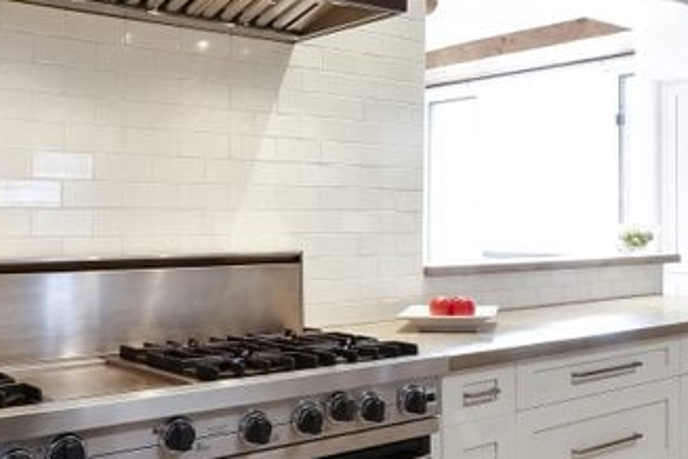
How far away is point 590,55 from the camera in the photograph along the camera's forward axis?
6.38 metres

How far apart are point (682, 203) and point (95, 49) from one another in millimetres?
4092

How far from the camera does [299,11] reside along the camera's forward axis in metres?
2.49

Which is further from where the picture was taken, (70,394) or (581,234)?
(581,234)

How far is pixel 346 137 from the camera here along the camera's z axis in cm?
287

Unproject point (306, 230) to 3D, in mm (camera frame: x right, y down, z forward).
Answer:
(-118, 5, 2751)

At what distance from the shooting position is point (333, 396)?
2.01 m

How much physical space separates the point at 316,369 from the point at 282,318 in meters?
0.63

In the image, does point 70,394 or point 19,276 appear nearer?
point 70,394

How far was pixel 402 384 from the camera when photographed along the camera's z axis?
2.15 m

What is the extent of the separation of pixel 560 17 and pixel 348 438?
15.8 feet

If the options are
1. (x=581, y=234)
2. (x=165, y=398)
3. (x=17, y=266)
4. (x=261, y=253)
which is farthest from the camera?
(x=581, y=234)

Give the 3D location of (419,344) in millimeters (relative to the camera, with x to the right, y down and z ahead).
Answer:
(212, 322, 2450)

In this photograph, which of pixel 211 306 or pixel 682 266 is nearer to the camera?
pixel 211 306

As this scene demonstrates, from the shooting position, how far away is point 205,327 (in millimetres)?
2461

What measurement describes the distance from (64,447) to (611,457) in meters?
1.78

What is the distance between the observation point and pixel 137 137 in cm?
241

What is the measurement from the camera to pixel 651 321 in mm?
2944

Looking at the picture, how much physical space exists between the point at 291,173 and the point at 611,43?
402 centimetres

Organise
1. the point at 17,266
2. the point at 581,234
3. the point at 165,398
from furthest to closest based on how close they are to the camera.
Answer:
the point at 581,234 > the point at 17,266 > the point at 165,398

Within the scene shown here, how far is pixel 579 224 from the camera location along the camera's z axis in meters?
6.60

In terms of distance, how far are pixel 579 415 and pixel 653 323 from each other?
0.48 m

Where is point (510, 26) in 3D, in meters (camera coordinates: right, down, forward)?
(1.21, -1.47, 6.45)
